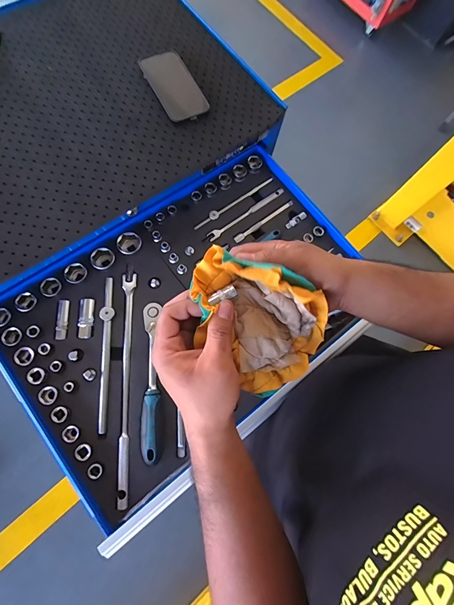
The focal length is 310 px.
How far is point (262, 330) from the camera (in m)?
0.26
